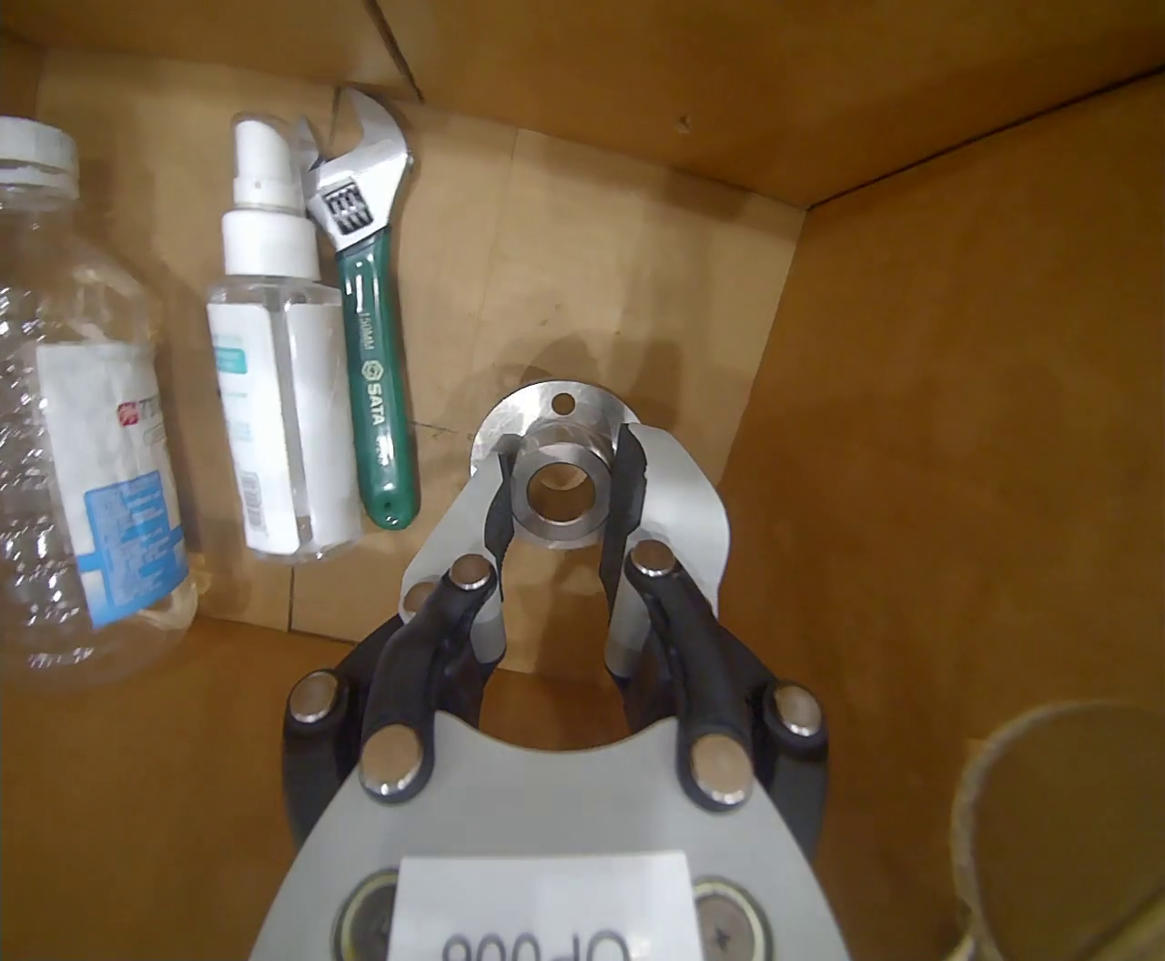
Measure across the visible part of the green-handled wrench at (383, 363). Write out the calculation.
Physical size ≈ 13.9 cm
Opposite edges: (353, 149), (406, 525)
Size in pixels = sqrt((406 - 353)^2 + (525 - 149)^2) = 380 px
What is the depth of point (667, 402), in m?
0.183
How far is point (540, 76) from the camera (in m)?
0.113
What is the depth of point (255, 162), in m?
0.124
